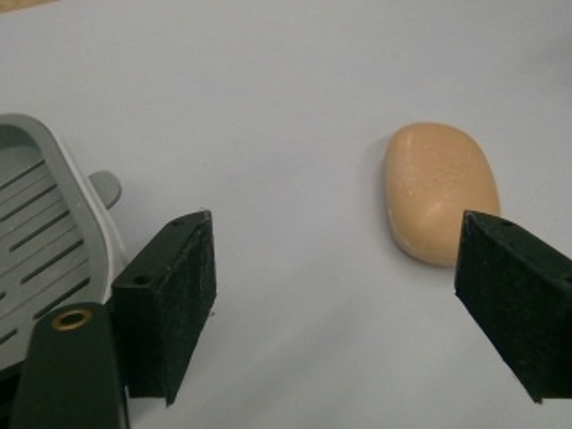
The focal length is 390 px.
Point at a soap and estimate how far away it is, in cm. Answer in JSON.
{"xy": [442, 190], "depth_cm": 18.8}
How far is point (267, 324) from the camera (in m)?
0.169
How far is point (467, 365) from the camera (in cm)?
16.3
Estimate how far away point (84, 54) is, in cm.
28.1
